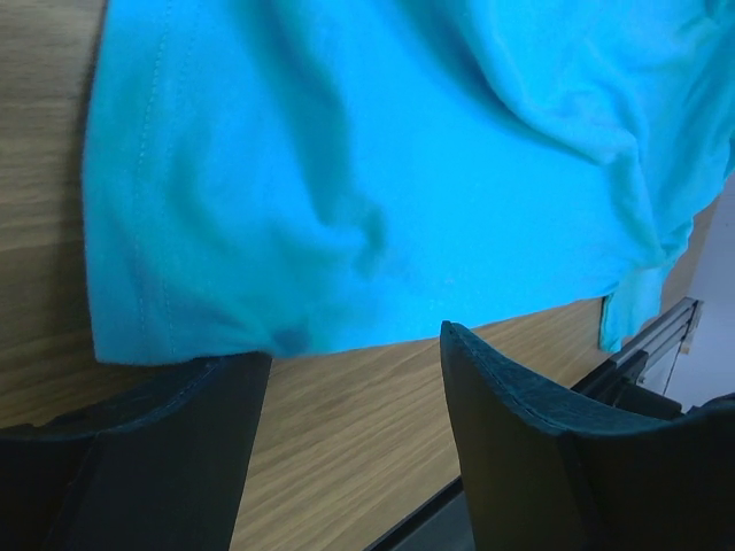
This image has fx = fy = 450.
please estimate depth for the spot at (644,413)
Answer:
46.0 cm
how far between the spot at (271,258) and the spot at (242,364)
Answer:
3.5 cm
What is the depth value of the spot at (33,144)?
Answer:
9.4 cm
Let me know the depth of the spot at (234,266).
Answer:
13.5 cm
I want to know how far the spot at (319,131) is from the camera.
Answer:
13.8 cm
Guess how far the spot at (242,364) is from the lens.
Answer:
12.5 cm
